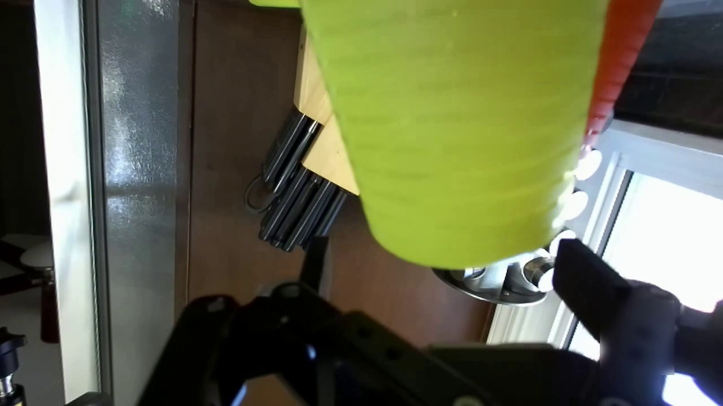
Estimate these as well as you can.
Which is nearest the camera out of the surface at (327, 203) and the surface at (559, 294)? Answer in a sentence.
Answer:
I'd say the surface at (559, 294).
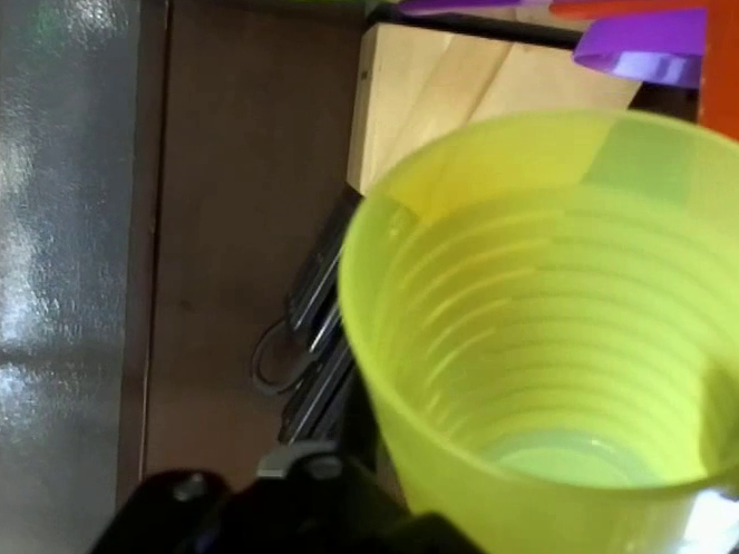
Which is nearest the camera out of the surface at (718, 285) and the surface at (6, 351)? Answer in a sentence.
Answer:
I'd say the surface at (718, 285).
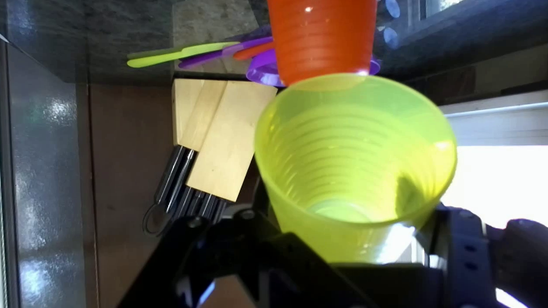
Which is nearest the camera out of the surface at (427, 37) and the surface at (70, 234)? Answer in a sentence.
Answer:
I'd say the surface at (427, 37).
